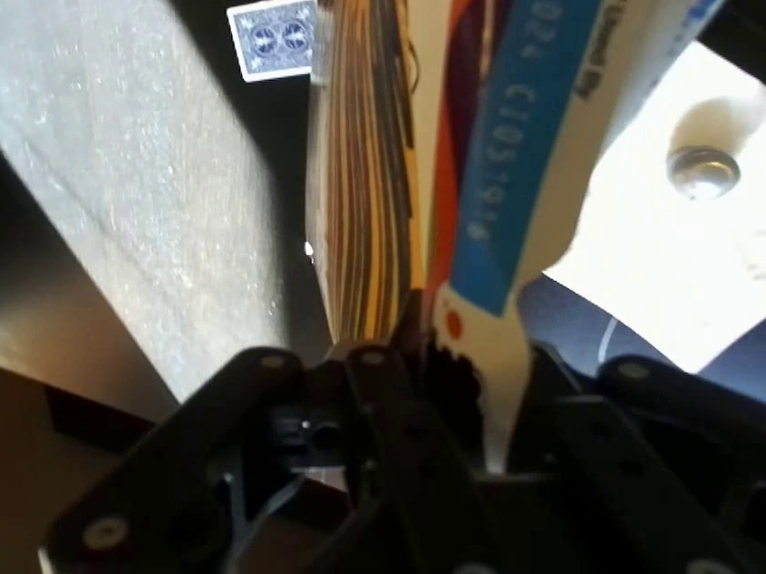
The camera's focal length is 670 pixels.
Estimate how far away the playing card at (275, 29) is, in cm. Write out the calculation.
Real span ≈ 6.4 cm
Edge pixels: (271, 0), (282, 76)
Span in pixels = √((282 - 271)² + (76 - 0)²) = 77 px
Depth = focal length · real span / span in pixels = 670 · 6.4 / 77 = 55.7 cm
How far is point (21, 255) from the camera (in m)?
0.860
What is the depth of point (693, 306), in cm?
45.7
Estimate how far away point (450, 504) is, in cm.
8.1
